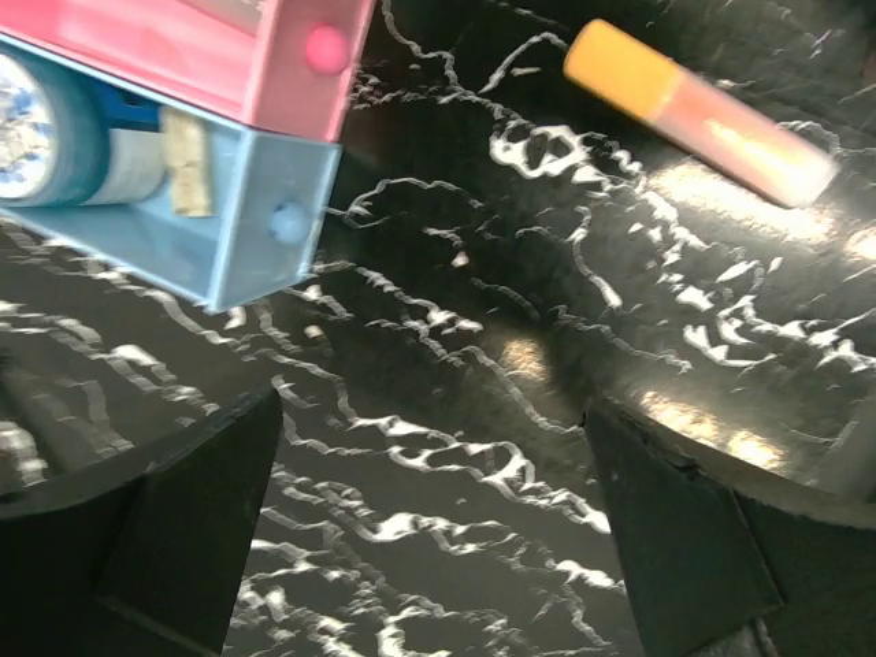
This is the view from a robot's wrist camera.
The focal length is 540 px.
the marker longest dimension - 11.8 cm.
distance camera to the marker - 21.7 cm.
